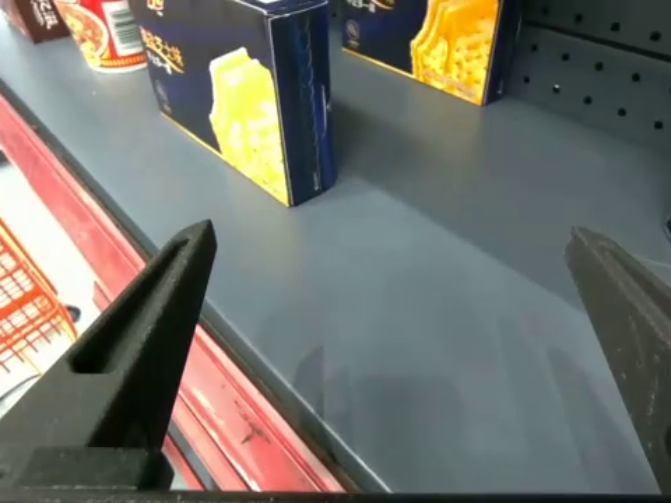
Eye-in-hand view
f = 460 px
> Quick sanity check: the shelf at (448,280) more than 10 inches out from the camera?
no
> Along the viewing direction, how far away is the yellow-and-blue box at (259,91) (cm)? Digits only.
19.3
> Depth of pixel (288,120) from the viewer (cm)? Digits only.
19.3
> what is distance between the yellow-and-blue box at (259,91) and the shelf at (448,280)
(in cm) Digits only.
11.1
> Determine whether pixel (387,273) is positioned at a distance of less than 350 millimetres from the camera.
yes
